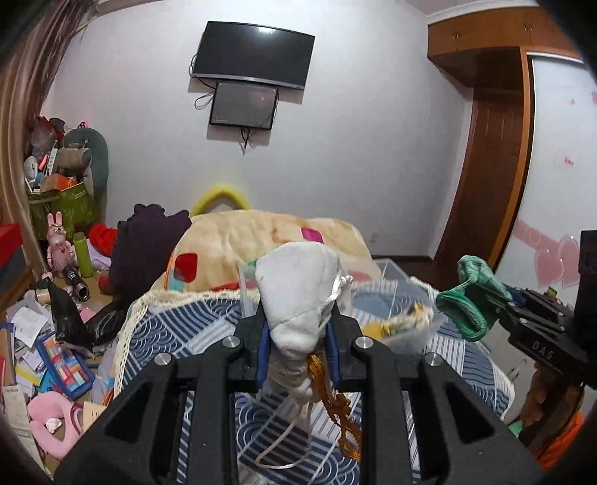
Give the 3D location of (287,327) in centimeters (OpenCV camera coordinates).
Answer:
(-0.4, 3.4, 8.6)

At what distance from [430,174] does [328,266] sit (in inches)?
86.73

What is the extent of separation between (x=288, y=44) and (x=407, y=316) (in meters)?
1.582

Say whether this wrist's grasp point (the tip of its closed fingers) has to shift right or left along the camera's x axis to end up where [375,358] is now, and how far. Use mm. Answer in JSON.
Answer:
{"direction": "right", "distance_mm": 26}

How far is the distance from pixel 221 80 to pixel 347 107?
87.3cm

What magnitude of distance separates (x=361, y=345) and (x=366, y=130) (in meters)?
1.742

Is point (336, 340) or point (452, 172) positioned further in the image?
point (452, 172)

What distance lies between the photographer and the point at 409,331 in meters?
0.234

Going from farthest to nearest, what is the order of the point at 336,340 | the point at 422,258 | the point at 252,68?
the point at 422,258, the point at 252,68, the point at 336,340

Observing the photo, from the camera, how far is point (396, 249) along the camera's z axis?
2094 millimetres

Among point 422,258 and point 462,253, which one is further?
point 422,258

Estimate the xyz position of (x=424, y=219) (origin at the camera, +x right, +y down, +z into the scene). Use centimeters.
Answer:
(125.1, -21.8, 203.1)

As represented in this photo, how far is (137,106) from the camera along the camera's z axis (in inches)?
40.21

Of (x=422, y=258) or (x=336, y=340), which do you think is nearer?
(x=336, y=340)

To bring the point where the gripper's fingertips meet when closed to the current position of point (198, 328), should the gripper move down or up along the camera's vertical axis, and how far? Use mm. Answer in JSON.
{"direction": "down", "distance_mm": 87}

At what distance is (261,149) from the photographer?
140.4 cm

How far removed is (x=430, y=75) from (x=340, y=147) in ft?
3.918

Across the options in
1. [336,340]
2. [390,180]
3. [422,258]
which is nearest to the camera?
[336,340]

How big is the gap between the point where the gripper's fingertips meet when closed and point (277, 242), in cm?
61.2

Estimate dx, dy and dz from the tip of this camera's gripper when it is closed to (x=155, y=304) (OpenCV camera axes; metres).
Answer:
(-0.225, 0.065, 0.170)

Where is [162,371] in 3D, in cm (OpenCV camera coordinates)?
(-4.6, 4.3, 5.7)

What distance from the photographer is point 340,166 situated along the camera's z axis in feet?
5.226

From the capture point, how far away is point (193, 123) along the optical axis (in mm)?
1206

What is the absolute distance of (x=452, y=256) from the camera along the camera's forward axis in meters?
1.922

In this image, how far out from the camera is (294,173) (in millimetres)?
1533

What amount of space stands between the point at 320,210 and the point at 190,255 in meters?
1.227

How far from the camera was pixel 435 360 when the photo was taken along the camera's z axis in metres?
0.062
